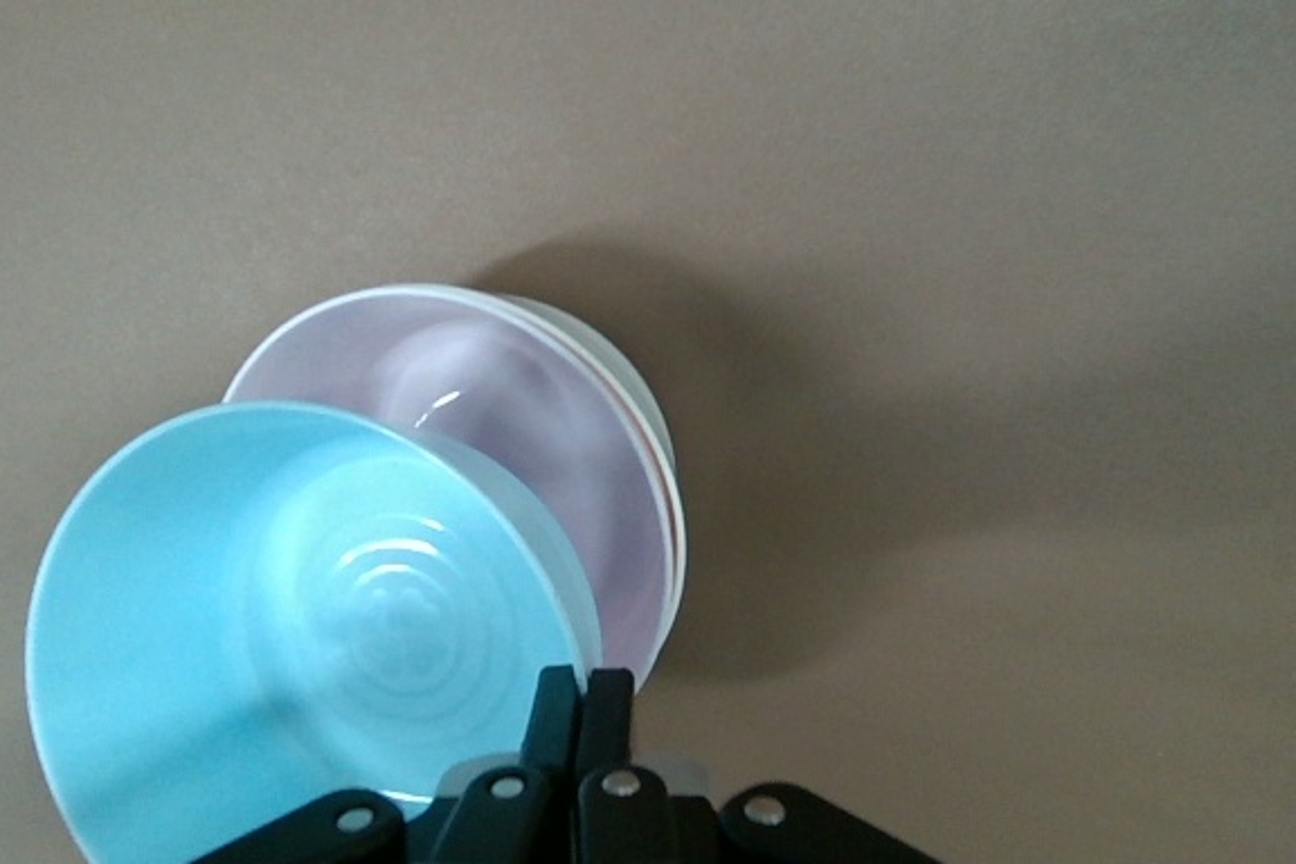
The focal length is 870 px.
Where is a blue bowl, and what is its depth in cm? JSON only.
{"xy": [295, 604], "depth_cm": 19.9}
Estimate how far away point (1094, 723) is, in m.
0.229
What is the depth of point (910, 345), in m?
0.212
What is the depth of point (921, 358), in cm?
21.2
